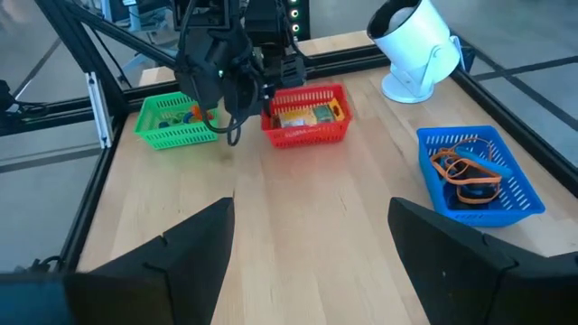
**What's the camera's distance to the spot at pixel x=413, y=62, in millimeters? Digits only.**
518

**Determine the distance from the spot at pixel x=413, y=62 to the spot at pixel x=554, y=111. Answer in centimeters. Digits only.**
177.4

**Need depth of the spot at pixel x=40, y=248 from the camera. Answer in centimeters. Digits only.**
138.5

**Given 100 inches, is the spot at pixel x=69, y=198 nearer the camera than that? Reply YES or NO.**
YES

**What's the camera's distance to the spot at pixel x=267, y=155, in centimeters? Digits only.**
52.5

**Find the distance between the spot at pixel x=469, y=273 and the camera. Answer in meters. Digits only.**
0.067

